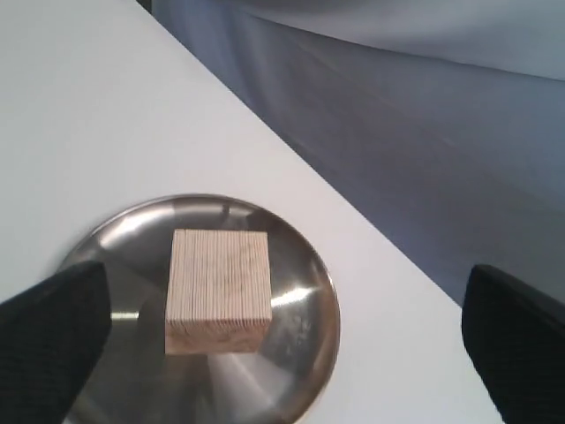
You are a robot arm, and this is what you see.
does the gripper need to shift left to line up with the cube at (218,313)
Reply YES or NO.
YES.
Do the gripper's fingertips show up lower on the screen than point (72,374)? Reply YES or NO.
NO.
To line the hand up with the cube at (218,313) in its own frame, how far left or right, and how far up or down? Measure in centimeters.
Left by 4.8 cm; down by 12.5 cm.
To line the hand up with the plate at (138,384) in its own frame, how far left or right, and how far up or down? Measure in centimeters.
Left by 11.7 cm; down by 19.7 cm.
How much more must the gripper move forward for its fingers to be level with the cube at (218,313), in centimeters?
17.7 cm.
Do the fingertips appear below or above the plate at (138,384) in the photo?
Above.
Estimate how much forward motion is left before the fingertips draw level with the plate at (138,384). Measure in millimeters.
182 mm.
